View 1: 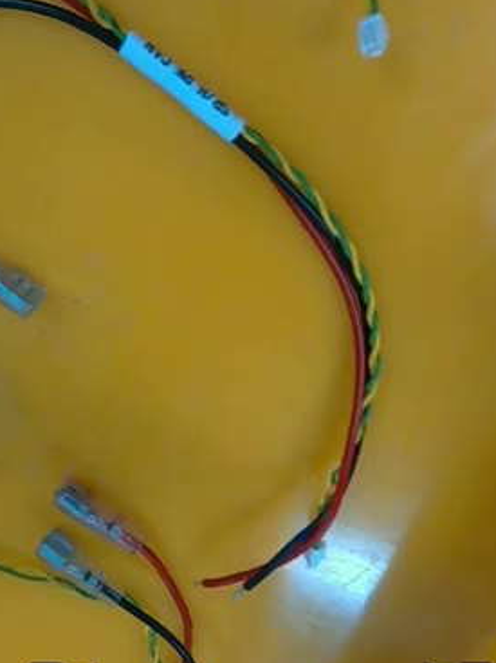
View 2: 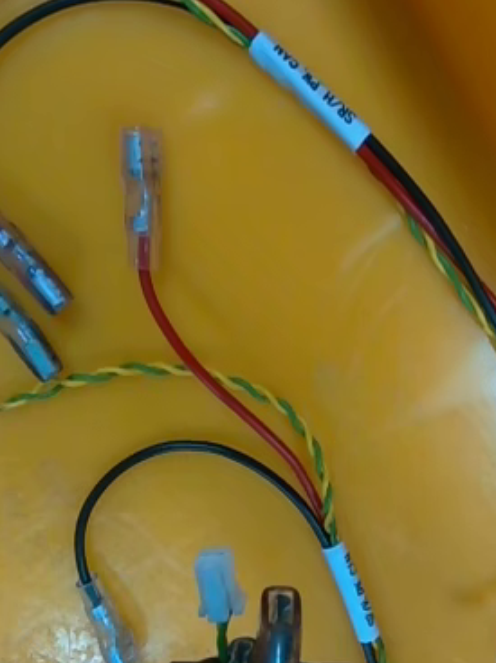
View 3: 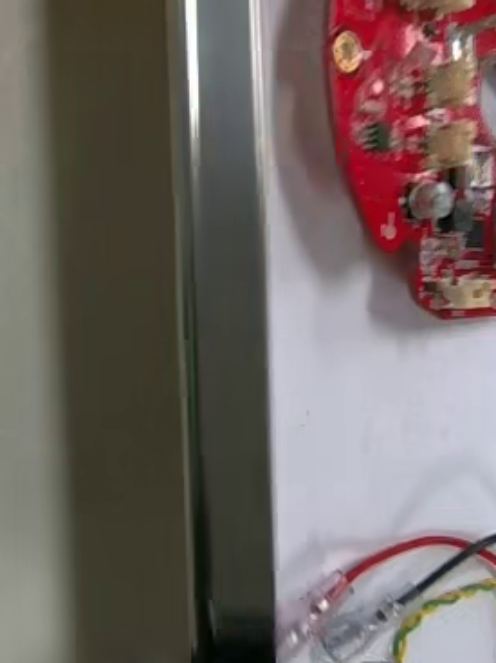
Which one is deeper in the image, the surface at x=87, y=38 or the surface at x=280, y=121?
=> the surface at x=280, y=121
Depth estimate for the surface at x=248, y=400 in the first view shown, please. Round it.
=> 0.15 m
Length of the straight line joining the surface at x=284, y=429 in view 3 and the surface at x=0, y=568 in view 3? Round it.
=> 0.06 m
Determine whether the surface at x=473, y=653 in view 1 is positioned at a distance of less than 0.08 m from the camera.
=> nope
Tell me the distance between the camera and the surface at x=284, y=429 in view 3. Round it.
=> 0.15 m
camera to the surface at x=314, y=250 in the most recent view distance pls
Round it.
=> 0.15 m
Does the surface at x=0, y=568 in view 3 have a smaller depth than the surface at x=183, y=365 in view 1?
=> yep
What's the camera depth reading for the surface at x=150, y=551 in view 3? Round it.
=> 0.13 m
